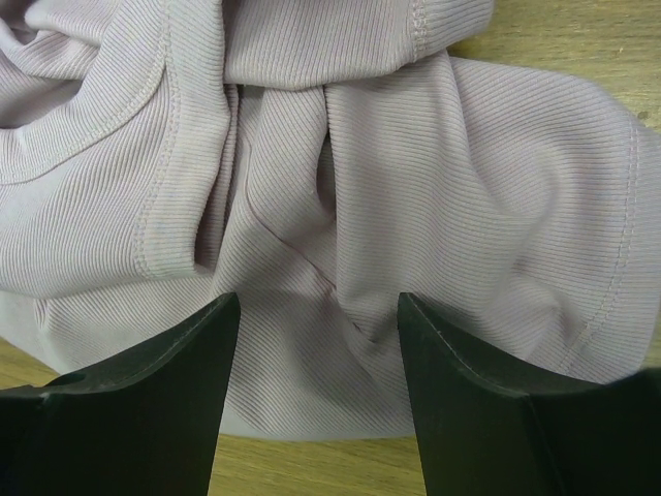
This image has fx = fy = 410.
the spot at pixel (336, 91) → the spot at pixel (259, 18) length (millimetres) = 32
the spot at pixel (302, 91) → the spot at pixel (554, 285) length (millimetres) = 106
the spot at pixel (288, 457) → the spot at pixel (121, 191) length (millimetres) = 139
the spot at pixel (121, 191) depth from viewpoint (millimetres) = 152
the spot at pixel (554, 285) depth (from camera) (millimetres) = 138
depth at the spot at pixel (565, 164) (millimetres) = 125
the spot at pixel (302, 91) camera range (millimetres) = 129
